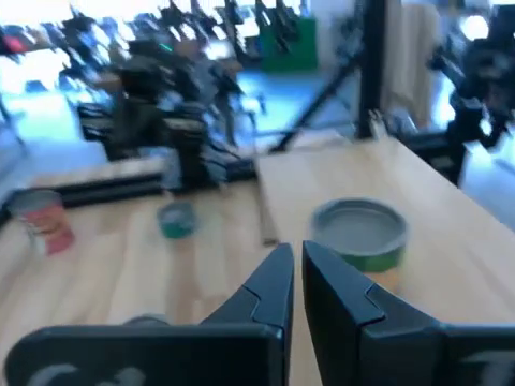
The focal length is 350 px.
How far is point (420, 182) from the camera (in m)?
0.387
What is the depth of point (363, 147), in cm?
47.4
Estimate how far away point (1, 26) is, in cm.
336.6
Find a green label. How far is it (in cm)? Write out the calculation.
Location: (361, 236)
Endpoints: (323, 206), (401, 256)
Span in the image = sqrt((401 - 323)^2 + (256 - 206)^2) = 93 px
True span ≈ 6.5 cm
Depth = focal length * true span / span in the image = 350 * 6.5 / 93 = 24.5 cm
